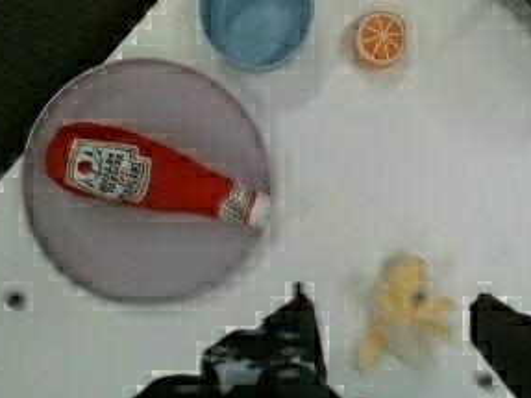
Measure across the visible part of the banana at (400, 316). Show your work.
True size ≈ 9.2 cm
Edge pixels: (368, 307), (454, 332)
Apparent size = √((454 - 368)² + (332 - 307)²) = 90 px
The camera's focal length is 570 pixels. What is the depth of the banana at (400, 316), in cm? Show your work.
Depth = focal length · true size / apparent size = 570 · 9.2 / 90 = 58.3 cm
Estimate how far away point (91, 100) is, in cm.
58.0
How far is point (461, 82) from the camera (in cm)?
59.6
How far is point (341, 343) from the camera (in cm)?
58.9
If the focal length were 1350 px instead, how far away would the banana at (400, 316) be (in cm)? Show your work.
Depth = focal length · true size / apparent size = 1350 · 9.2 / 90 = 138.0 cm
